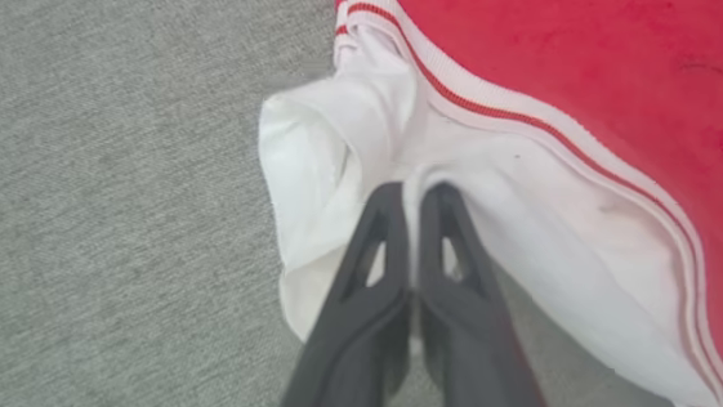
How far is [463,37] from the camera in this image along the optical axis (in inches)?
7.49

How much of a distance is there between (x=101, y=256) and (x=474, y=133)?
109 mm

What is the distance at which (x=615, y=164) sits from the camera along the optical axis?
17.5cm

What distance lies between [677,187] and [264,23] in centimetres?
13.4

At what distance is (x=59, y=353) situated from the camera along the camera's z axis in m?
0.180

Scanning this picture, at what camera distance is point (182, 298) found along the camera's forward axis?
18.1 centimetres

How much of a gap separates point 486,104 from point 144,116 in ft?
0.329

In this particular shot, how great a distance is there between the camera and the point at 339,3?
0.194m

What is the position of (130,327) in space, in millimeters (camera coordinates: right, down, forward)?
(-61, 33, 180)

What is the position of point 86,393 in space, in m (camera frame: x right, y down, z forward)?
(-0.071, 0.049, 0.177)

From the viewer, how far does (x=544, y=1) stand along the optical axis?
192 mm

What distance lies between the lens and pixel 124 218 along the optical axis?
0.186 meters

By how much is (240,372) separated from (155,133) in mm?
73

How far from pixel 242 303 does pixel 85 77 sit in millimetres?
84

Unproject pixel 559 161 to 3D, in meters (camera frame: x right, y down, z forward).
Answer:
(0.057, -0.012, 0.175)

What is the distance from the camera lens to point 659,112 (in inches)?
7.02

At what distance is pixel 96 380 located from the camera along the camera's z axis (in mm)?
178

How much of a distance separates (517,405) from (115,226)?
148mm
